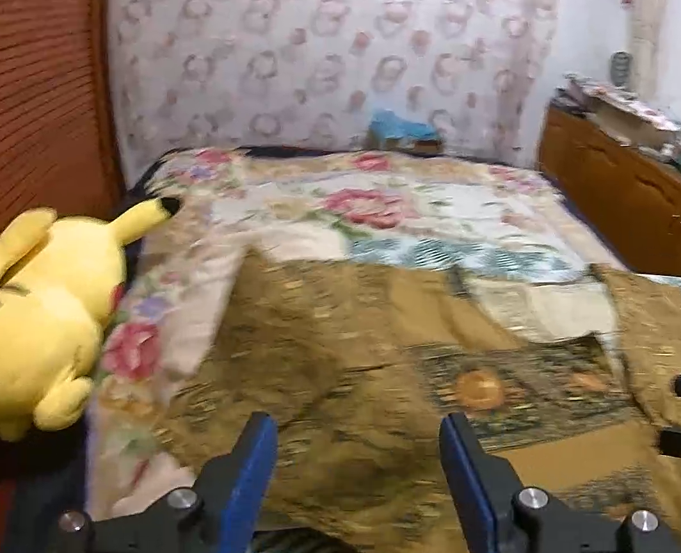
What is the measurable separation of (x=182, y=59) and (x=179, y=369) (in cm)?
187.5

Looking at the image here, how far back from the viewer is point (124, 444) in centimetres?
40.7

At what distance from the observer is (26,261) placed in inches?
17.12

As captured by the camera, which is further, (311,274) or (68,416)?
(68,416)

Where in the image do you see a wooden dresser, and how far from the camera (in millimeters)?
(653, 210), 1240 millimeters

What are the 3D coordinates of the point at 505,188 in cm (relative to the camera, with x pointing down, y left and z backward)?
(-32.1, -57.1, -127.7)

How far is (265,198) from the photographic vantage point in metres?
1.08

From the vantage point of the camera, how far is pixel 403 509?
165 millimetres

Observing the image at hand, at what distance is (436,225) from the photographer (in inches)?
39.32

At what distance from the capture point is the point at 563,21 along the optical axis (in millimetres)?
1586

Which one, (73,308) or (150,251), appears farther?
(150,251)

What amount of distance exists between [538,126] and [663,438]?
2288mm

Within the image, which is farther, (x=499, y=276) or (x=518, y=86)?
(x=518, y=86)

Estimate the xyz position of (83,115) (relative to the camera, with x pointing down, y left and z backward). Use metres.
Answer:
(-0.424, 0.646, -0.779)

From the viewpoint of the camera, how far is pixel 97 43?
75.2 cm

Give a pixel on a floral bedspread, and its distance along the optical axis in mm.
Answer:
(397,216), 1018 mm

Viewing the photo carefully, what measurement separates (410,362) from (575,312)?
7.82 inches

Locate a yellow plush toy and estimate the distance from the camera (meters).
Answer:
[38, 319], 0.374 meters

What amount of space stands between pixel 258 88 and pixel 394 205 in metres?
1.12

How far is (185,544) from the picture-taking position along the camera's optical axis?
59mm
